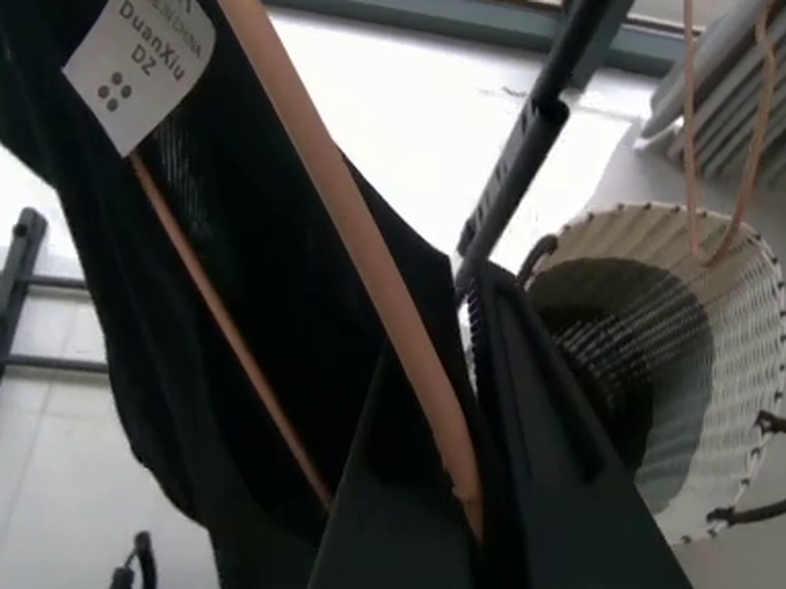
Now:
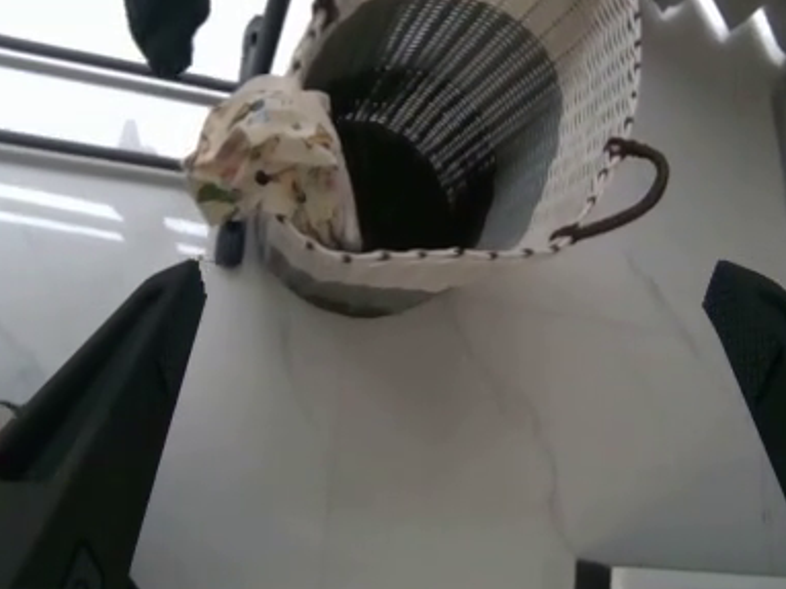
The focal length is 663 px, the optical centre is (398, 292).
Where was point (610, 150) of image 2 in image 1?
[761, 426]
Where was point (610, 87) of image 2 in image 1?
[759, 349]
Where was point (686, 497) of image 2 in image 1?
out of view
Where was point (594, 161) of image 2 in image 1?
[746, 429]
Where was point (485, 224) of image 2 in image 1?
[646, 444]
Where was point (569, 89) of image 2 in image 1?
[719, 334]
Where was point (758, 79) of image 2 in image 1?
out of view
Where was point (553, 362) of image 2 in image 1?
[723, 561]
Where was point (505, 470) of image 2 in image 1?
out of view
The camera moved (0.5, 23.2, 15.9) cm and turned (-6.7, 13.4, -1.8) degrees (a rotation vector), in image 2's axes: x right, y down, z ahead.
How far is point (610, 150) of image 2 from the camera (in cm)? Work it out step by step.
Same point in image 1: (761, 426)
Lens distortion: small
With the camera's turn undone = (761, 426) rotated by (6.7, -13.4, 1.8) degrees = (573, 346)
Parallax in y = 346 - 150 = 196 px
Pixels from centre = 346 - 292 = 54 px
Depth = (focal length × move down - pixels from centre × move ahead) / parallax = (663 × 23.2 - 54 × 15.9) / 196 = (15381.6 - 858.6) / 196 = 14523 / 196 = 74.1 cm
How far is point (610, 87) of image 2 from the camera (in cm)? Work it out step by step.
Same point in image 1: (759, 349)
Lens distortion: small
With the camera's turn undone = (759, 349) rotated by (6.7, -13.4, 1.8) degrees = (576, 277)
Parallax in y = 277 - 87 = 190 px
Pixels from centre = 277 - 292 = -15 px
Depth = (focal length × move down - pixels from centre × move ahead) / parallax = (663 × 23.2 - (-15) × 15.9) / 190 = (15381.6 - (-238.5)) / 190 = 15620.1 / 190 = 82.2 cm
